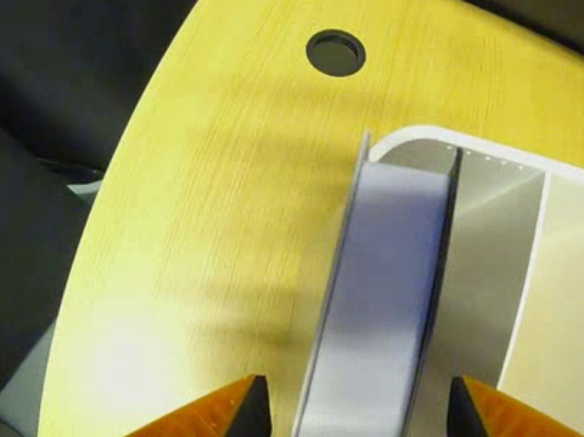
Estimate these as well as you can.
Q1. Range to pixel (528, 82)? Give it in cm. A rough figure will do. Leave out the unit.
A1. 41

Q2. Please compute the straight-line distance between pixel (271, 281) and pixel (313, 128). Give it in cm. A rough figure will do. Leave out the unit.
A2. 14

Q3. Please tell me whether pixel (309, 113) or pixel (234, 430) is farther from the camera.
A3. pixel (309, 113)

